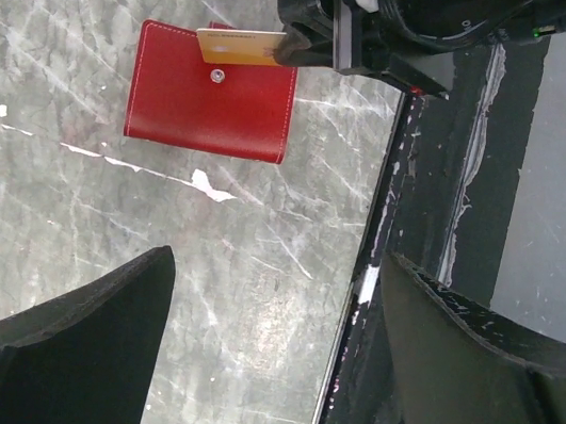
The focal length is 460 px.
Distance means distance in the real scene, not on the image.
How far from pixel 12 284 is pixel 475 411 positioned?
289mm

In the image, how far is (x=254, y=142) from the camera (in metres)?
0.311

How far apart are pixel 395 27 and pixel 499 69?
28.3cm

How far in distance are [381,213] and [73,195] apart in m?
0.218

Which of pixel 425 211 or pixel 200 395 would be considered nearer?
pixel 200 395

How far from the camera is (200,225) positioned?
0.317 m

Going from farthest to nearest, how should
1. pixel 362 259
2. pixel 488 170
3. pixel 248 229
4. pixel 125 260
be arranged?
pixel 488 170 → pixel 362 259 → pixel 248 229 → pixel 125 260

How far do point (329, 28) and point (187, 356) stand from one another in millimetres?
239

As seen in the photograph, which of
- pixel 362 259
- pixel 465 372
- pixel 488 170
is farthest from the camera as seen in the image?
pixel 488 170

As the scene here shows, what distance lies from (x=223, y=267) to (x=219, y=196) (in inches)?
1.95

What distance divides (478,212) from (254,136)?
19.9cm

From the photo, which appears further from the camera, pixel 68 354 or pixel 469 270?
pixel 469 270

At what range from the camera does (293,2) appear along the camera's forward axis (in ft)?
0.486

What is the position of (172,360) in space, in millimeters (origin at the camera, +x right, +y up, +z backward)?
(-74, -100, -311)

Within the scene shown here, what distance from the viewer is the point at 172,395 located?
1.022 ft

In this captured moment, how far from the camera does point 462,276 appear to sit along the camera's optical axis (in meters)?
0.371

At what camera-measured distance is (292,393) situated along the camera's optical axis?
336 mm

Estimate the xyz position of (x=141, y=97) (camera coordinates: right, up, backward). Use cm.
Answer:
(-8.9, 7.2, -29.0)

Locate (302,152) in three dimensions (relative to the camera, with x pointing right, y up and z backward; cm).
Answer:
(1.4, 4.3, -33.7)

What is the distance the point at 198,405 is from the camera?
0.317 meters

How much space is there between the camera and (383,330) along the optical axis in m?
0.355

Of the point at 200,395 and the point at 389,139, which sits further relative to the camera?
the point at 389,139

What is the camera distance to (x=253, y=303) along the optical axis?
327mm
